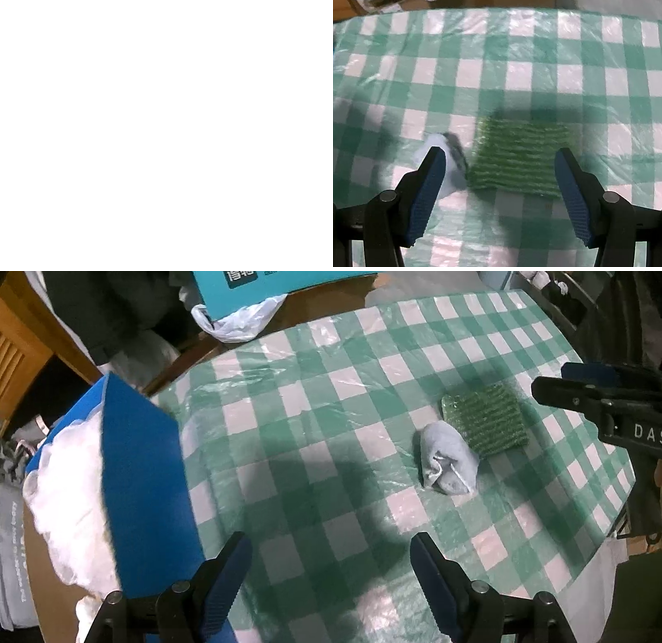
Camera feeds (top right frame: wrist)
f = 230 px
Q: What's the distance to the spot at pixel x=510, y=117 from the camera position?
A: Estimated at 9.8 inches.
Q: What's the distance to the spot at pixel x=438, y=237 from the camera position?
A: Estimated at 8.7 inches.
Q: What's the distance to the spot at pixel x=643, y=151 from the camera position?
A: Estimated at 8.6 inches.
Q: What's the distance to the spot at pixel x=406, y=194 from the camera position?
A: Estimated at 3.3 inches.
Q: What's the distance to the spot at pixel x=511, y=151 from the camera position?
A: Estimated at 9.0 inches.
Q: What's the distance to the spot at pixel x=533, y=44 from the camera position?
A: Estimated at 10.0 inches.
